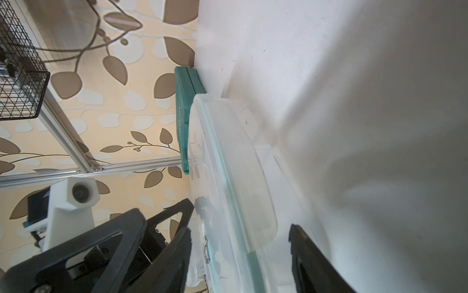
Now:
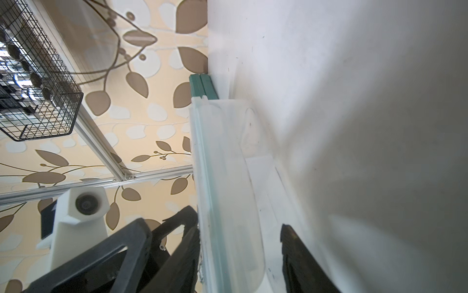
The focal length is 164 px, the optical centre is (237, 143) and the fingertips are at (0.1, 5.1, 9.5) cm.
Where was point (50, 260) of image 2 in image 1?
[47, 240]
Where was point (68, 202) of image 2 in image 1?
[66, 190]
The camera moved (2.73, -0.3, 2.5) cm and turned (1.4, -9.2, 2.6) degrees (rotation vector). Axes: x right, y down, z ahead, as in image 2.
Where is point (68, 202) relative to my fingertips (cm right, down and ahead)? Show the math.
Match in image 1: (66, 190)
Lens distortion: small
Without the rotation = (66, 190) rotated by (-1.4, 9.2, -2.6) degrees = (114, 194)
Parallax in x = 114 - 68 = 46 px
Pixels from centre = 114 - 237 = -123 px
Depth = (focal length * move right - pixels from centre * move ahead) / parallax = (164 * 2.73 - (-123) * 2.5) / 46 = (447.72 - (-307.5)) / 46 = 755.22 / 46 = 16.4 cm
Right of the camera ≈ -17.0 cm
Down from the camera ≈ 5.5 cm
From the fingertips = (right, down, depth) - fingertips = (-17.0, 5.5, 16.4) - (0.1, 5.1, 9.5) = (-17.1, 0.4, 6.9) cm
Is that point where the fingertips would close? no
